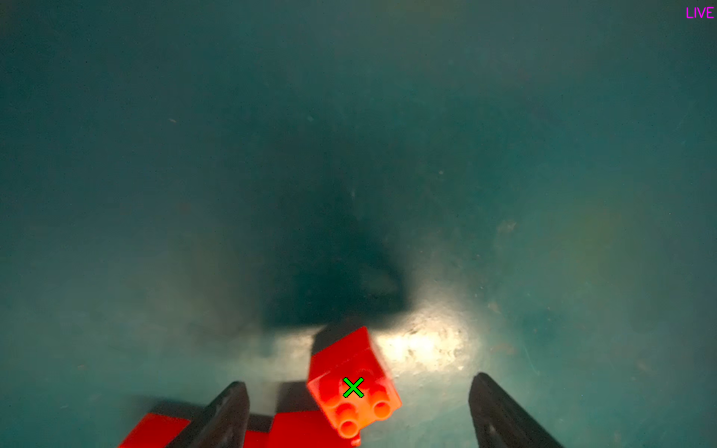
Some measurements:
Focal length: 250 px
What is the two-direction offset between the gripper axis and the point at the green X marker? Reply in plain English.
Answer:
The alignment correction needed for the point at the green X marker in the end effector's frame is 0.000 meters left and 0.014 meters down.
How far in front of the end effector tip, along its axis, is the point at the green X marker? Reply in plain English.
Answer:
The gripper's remaining advance to be level with the point at the green X marker is 0.006 meters.
